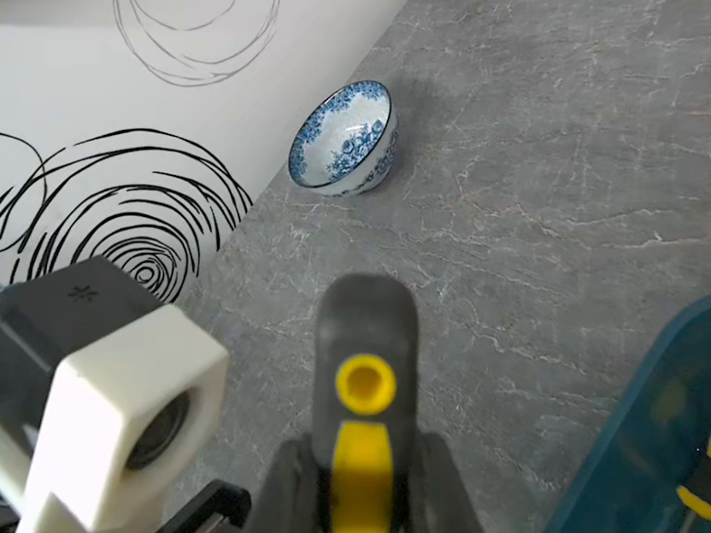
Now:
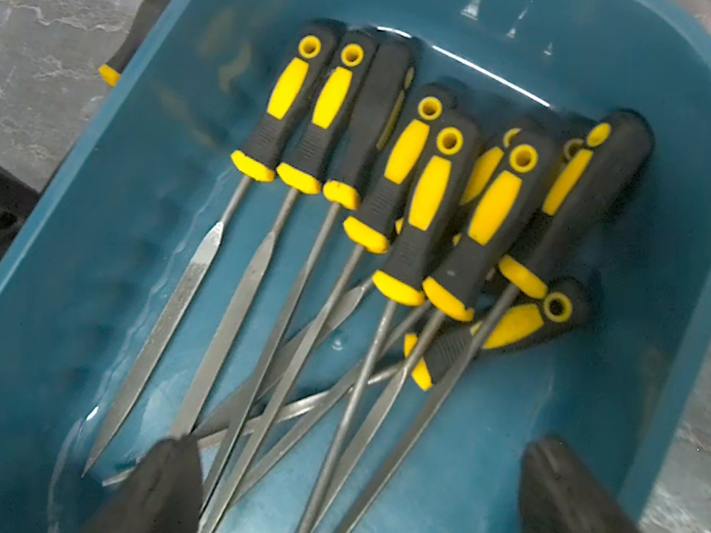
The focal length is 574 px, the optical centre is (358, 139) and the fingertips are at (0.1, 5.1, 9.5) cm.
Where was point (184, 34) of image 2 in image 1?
[642, 403]
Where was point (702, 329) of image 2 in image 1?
out of view
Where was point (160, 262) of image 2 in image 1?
out of view
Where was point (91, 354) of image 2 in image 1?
out of view
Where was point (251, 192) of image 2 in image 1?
[698, 528]
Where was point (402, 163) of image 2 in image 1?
out of view
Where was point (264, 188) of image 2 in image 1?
[710, 526]
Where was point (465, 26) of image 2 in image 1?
out of view
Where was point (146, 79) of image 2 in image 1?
[616, 441]
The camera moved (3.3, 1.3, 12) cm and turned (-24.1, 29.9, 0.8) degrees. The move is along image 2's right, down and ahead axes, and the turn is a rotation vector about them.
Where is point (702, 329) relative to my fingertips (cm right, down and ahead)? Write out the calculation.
Match in image 1: out of view, so can't triangulate
Depth by eye ≈ 12.8 cm
Right of the camera ≈ 7.7 cm
Down from the camera ≈ 4.0 cm
Offset = (right, down, depth) - fingertips = (7.7, 4.0, 12.8) - (0.1, 5.1, 9.5) = (7.6, -1.1, 3.3) cm
Between the fingers? no
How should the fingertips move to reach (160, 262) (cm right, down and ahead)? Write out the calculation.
Match in image 1: out of view, so can't triangulate
Depth by eye ≈ 20.9 cm
Right of the camera ≈ -7.2 cm
Down from the camera ≈ 4.2 cm
Offset = (right, down, depth) - fingertips = (-7.2, 4.2, 20.9) - (0.1, 5.1, 9.5) = (-7.3, -0.9, 11.4) cm
Between the fingers? no
